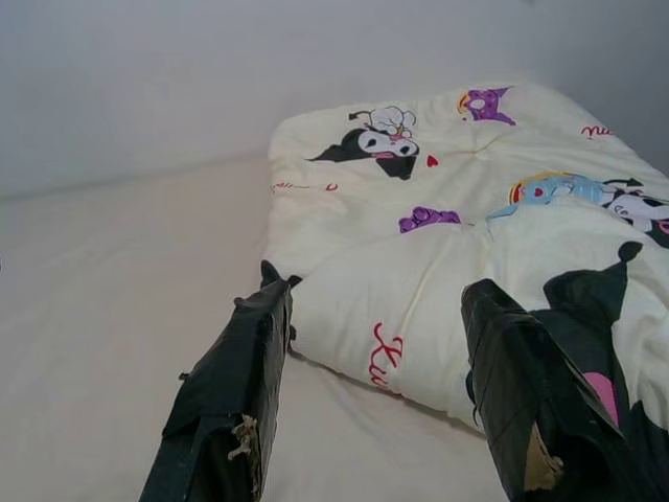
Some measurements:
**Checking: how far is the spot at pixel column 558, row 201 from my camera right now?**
approx. 44.7 cm

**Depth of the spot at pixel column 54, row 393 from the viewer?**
approx. 54.3 cm

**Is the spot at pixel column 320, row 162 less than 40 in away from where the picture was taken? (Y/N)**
Y

